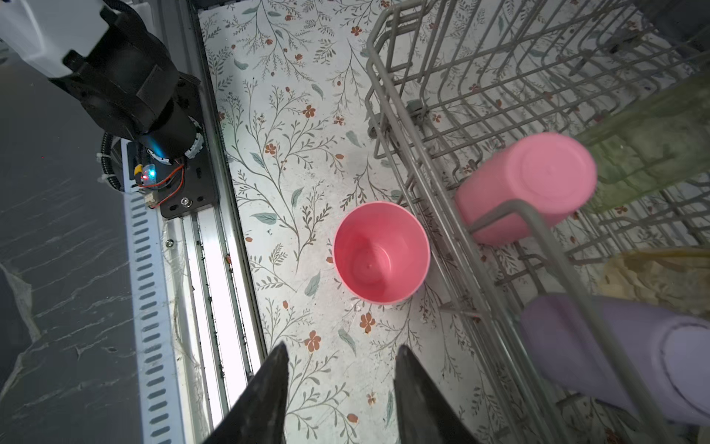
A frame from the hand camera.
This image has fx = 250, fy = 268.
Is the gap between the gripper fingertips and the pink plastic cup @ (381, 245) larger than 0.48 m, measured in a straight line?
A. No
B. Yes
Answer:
A. No
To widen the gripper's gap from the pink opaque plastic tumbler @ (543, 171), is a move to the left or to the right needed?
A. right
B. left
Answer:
B. left
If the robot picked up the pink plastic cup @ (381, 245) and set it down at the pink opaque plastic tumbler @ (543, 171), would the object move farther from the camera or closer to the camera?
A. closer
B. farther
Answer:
A. closer
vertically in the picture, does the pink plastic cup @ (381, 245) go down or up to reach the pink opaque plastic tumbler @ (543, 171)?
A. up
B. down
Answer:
A. up
